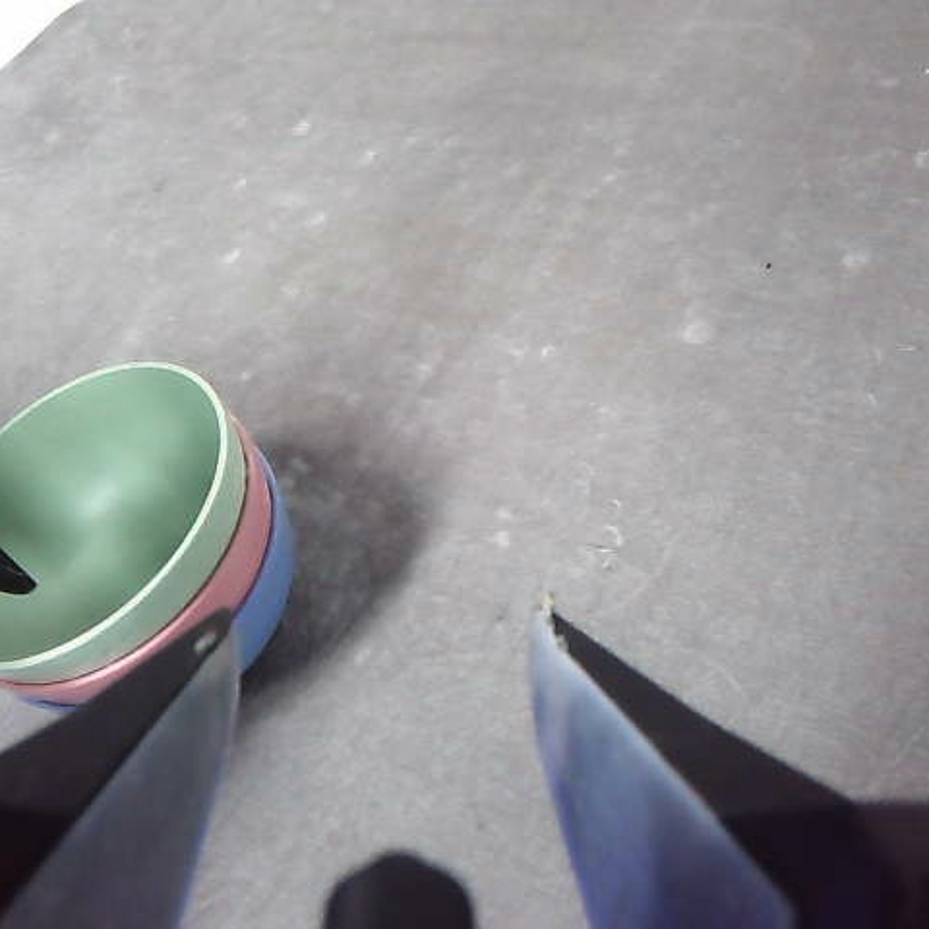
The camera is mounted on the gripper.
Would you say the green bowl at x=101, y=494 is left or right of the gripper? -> Left.
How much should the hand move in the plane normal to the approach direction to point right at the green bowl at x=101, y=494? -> Left: 14.3 centimeters, down: 10.3 centimeters.
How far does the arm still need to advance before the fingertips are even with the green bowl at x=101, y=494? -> Approximately 29.2 centimeters.
